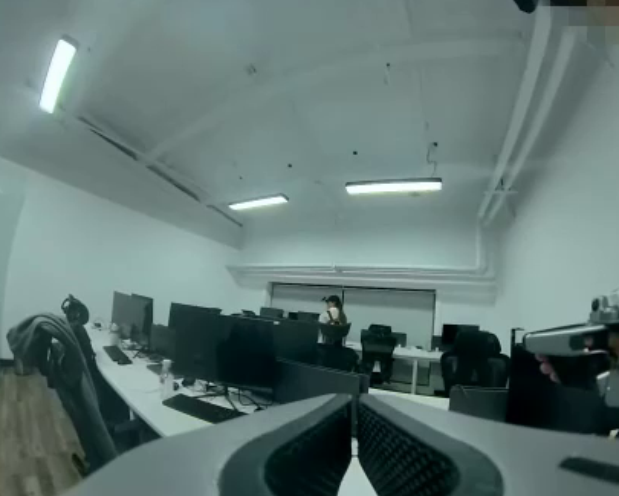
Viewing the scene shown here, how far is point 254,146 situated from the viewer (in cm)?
343.0

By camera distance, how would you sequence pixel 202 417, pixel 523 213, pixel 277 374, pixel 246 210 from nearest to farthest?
pixel 202 417
pixel 277 374
pixel 523 213
pixel 246 210

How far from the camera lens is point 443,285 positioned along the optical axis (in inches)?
137.06

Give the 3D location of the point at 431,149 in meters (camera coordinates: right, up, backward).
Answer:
(1.561, 1.355, -2.686)

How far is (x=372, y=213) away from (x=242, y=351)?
3894mm

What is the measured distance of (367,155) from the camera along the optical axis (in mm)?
3126

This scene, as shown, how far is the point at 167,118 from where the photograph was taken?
3076 millimetres

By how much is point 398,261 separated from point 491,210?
1.801 m

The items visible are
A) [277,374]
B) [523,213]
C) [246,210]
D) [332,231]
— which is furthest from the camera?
[246,210]

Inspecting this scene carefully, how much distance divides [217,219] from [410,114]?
4570 millimetres

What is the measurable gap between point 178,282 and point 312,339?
13.048ft

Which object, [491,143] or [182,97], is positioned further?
[182,97]

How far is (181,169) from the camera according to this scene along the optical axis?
4.242m

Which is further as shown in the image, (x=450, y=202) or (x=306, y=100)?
(x=450, y=202)

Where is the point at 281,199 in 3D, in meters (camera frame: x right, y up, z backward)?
(-0.426, 0.738, -3.555)

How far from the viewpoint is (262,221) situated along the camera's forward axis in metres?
5.829

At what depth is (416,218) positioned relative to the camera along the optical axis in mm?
3987

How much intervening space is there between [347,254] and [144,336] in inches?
139.26

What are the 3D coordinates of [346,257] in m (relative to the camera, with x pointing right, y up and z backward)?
(0.715, -0.190, -4.465)

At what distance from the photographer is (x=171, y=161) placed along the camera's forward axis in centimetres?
401.1

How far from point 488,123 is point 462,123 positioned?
307mm

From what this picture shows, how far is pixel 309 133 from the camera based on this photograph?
300.7cm

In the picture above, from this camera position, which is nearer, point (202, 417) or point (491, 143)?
point (202, 417)
